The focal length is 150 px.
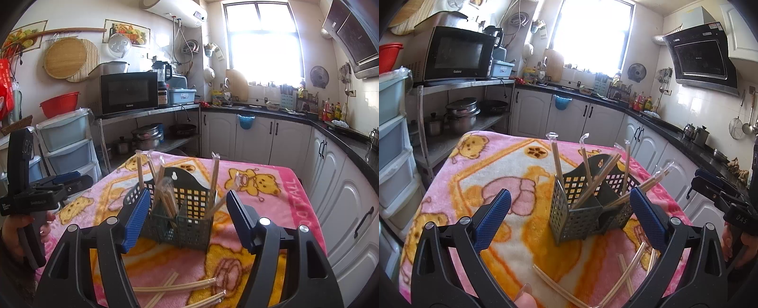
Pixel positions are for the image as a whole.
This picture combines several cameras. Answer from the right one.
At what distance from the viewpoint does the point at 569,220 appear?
211 mm

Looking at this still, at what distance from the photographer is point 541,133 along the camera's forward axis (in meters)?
1.646

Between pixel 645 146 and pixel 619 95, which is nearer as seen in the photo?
pixel 645 146

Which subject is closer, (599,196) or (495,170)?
(599,196)

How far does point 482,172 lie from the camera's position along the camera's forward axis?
36.2 centimetres

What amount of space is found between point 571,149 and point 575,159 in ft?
0.272

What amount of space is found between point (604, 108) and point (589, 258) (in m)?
1.491

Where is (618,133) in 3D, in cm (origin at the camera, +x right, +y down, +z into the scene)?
(58.2, -19.8, 161.6)

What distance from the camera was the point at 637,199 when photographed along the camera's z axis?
94mm

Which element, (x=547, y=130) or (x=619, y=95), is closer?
(x=547, y=130)

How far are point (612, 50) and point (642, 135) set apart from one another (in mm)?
1524

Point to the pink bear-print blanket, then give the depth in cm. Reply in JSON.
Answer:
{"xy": [493, 180], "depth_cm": 35.1}

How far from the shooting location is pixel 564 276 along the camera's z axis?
7.13 inches

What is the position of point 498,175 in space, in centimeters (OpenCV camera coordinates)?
(-19.7, 6.8, 37.4)

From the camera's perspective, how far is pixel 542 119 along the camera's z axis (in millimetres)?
1563

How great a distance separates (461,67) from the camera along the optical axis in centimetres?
47.9

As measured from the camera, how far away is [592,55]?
179.8cm

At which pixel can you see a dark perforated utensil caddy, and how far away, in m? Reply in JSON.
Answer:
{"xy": [580, 218], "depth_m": 0.217}

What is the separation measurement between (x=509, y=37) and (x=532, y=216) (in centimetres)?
191.6
